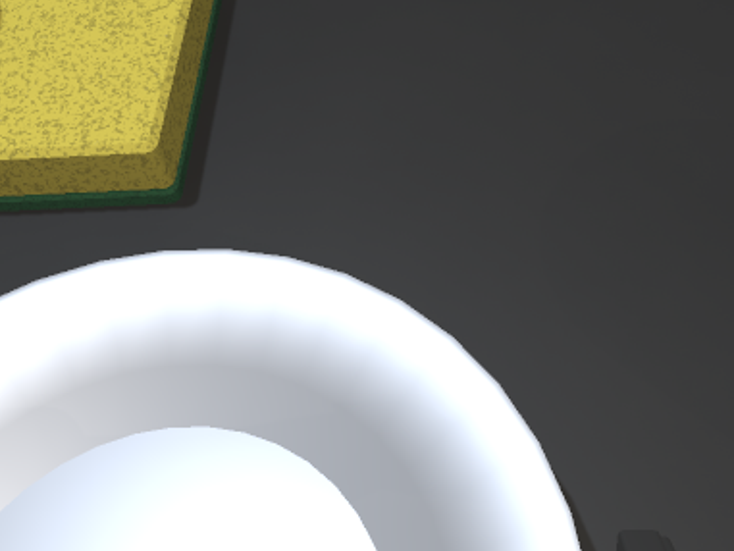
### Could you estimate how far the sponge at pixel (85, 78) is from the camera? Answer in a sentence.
That's 25.7 cm.

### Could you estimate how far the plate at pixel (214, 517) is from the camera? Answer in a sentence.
That's 19.7 cm.

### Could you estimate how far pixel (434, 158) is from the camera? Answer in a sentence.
That's 25.7 cm.

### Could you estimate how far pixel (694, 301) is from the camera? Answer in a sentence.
That's 21.7 cm.

